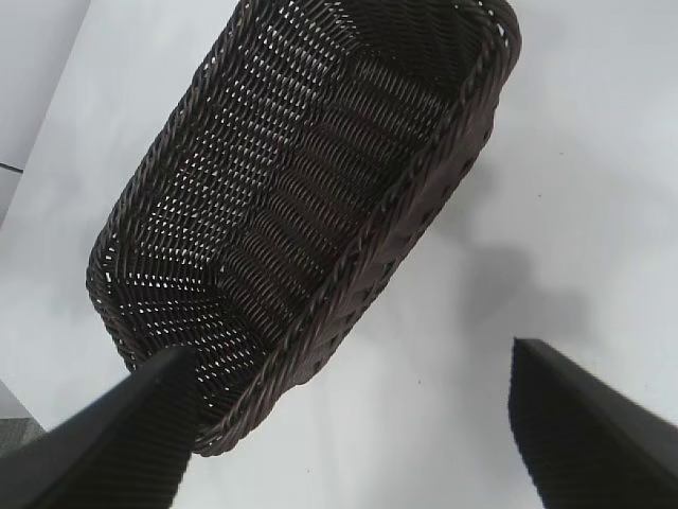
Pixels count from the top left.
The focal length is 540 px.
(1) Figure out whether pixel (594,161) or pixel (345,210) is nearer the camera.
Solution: Pixel (594,161)
